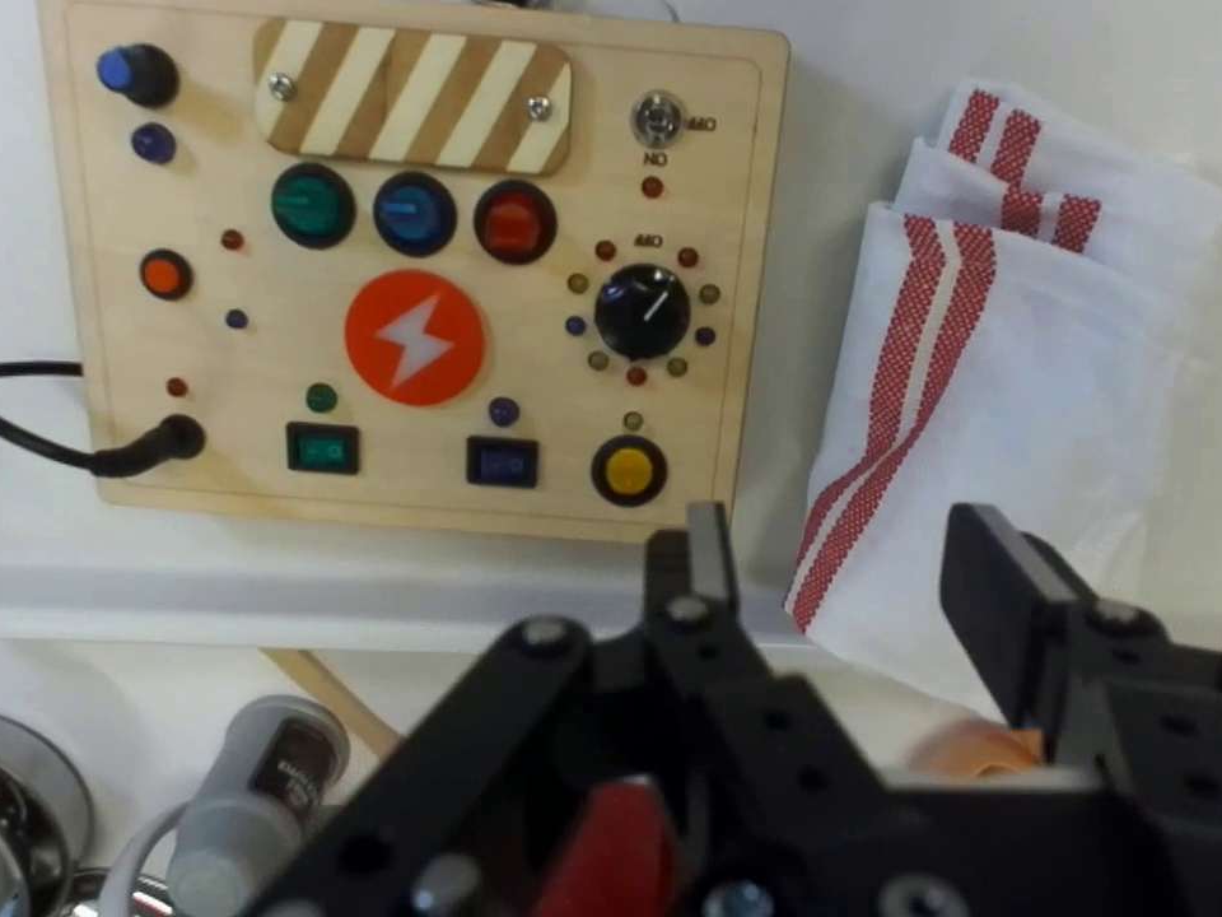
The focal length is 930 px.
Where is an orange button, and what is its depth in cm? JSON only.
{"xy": [163, 274], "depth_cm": 25.9}
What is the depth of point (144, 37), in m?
0.24
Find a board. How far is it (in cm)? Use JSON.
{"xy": [544, 311], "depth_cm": 26.4}
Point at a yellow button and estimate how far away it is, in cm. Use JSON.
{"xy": [629, 471], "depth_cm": 27.9}
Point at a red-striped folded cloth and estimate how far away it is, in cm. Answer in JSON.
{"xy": [1010, 357], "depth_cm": 24.6}
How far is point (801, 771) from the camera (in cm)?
9.0
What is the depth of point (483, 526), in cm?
28.8
